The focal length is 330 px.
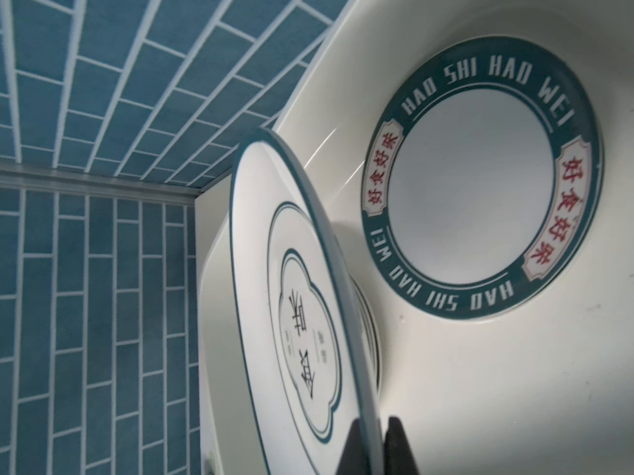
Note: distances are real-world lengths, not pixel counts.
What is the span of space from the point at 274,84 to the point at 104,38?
0.15 m

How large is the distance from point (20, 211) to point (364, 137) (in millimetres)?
621

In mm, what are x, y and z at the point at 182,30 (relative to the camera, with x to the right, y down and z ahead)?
(-116, -174, 325)

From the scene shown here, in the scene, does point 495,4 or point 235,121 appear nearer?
point 495,4

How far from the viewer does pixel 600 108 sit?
161mm

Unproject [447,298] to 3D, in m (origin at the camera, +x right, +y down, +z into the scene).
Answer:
(0.098, 0.042, 0.229)

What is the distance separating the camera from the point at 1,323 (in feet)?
1.96

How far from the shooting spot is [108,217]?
696mm

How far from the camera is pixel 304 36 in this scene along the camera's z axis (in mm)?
326

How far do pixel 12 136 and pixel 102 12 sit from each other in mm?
323

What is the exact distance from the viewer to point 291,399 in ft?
0.59

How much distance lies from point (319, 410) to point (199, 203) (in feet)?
2.08

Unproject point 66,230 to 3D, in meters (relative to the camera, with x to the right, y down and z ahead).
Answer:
(-0.429, -0.011, 0.659)

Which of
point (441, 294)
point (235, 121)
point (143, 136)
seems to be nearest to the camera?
point (441, 294)

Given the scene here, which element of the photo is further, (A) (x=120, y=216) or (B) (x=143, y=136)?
(A) (x=120, y=216)

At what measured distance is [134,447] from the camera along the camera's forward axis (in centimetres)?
66.8

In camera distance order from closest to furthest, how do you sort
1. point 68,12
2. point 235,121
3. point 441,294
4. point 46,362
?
point 441,294
point 68,12
point 235,121
point 46,362

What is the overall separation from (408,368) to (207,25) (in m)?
0.33

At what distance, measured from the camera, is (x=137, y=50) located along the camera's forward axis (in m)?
0.35

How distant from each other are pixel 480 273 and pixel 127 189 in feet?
2.25

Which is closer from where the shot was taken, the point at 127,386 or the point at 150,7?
the point at 150,7

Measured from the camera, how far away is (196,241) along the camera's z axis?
0.73 metres

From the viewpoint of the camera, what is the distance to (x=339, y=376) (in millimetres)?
128
